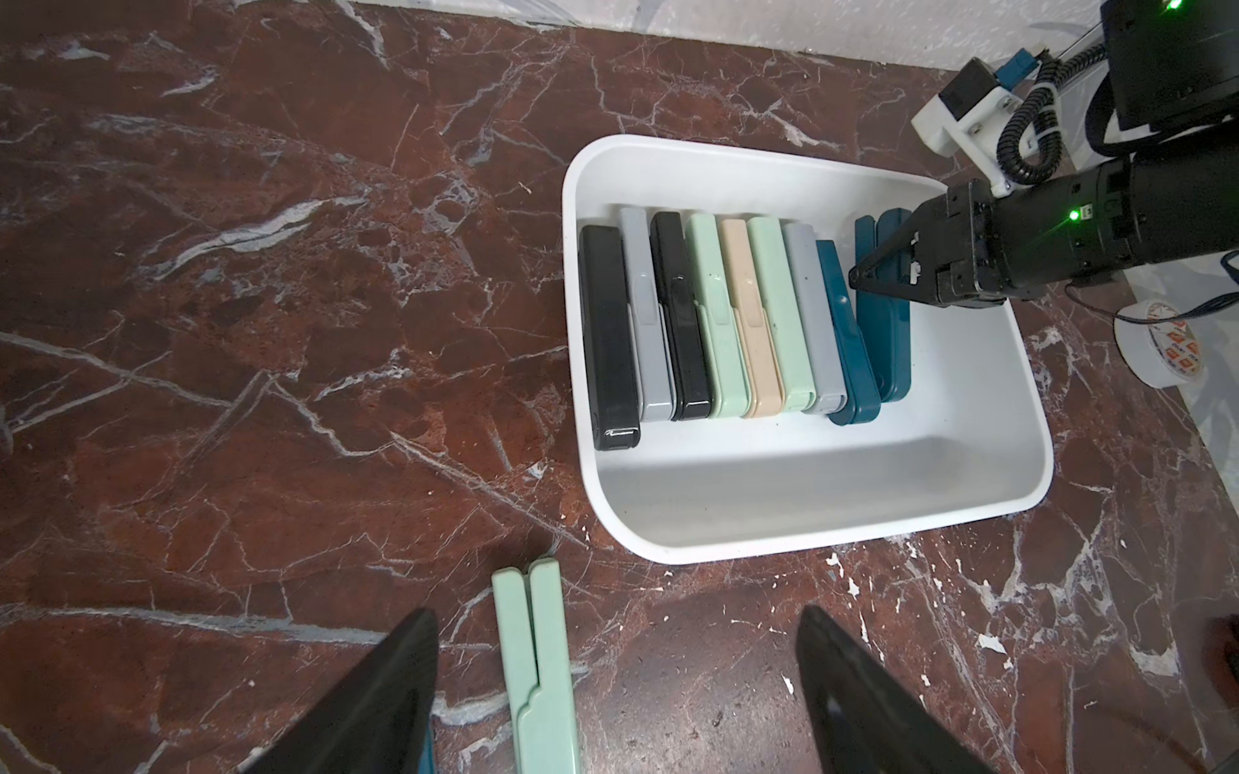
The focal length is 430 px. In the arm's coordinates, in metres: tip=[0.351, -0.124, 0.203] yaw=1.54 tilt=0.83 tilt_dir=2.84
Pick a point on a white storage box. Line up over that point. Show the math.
White storage box: at (772, 547)
Spot straight below the gripper: (537, 574)
Gap right in the picture ≈ 0.121 m
Gap up in the picture ≈ 0.013 m
Picture right, in the arm's axes = (cos(yaw), sin(yaw)) = (cos(1.54), sin(1.54)) = (0.031, 1.000)
Picture up, in the arm's axes = (-sin(yaw), cos(yaw)) = (-1.000, 0.031)
Move = gap right × picture right + gap up × picture up = 0.121 × (0.031, 1.000) + 0.013 × (-1.000, 0.031) = (-0.009, 0.121) m
Target = tip + move = (0.351, -0.124) + (-0.009, 0.121) = (0.342, -0.003) m
Length of the move = √((-0.009)² + 0.121²) = 0.121 m
Lined up before the move (within 0.02 m)? 0.121 ≥ 0.02, so no
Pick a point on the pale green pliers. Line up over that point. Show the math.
Pale green pliers: at (535, 669)
Spot straight below the gripper: (537, 574)
Gap right in the picture ≈ 0.001 m
Gap up in the picture ≈ -0.046 m
Picture right, in the arm's axes = (cos(yaw), sin(yaw)) = (cos(1.54), sin(1.54)) = (0.031, 1.000)
Picture up, in the arm's axes = (-sin(yaw), cos(yaw)) = (-1.000, 0.031)
Move = gap right × picture right + gap up × picture up = 0.001 × (0.031, 1.000) + (-0.046) × (-1.000, 0.031) = (0.046, 0.000) m
Target = tip + move = (0.351, -0.124) + (0.046, 0.000) = (0.397, -0.124) m
Length of the move = √(0.046² + 0.000²) = 0.046 m
Lined up before the move (within 0.02 m)? 0.046 ≥ 0.02, so no
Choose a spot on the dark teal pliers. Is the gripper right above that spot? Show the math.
Dark teal pliers: at (885, 322)
Spot straight below the gripper: (537, 574)
Gap right in the picture ≈ 0.260 m
Gap up in the picture ≈ 0.168 m
Picture right, in the arm's axes = (cos(yaw), sin(yaw)) = (cos(1.54), sin(1.54)) = (0.031, 1.000)
Picture up, in the arm's axes = (-sin(yaw), cos(yaw)) = (-1.000, 0.031)
Move = gap right × picture right + gap up × picture up = 0.260 × (0.031, 1.000) + 0.168 × (-1.000, 0.031) = (-0.160, 0.265) m
Target = tip + move = (0.351, -0.124) + (-0.160, 0.265) = (0.191, 0.141) m
Length of the move = √((-0.160)² + 0.265²) = 0.310 m
Lined up (within 0.02 m)? 0.310 ≥ 0.02, so no
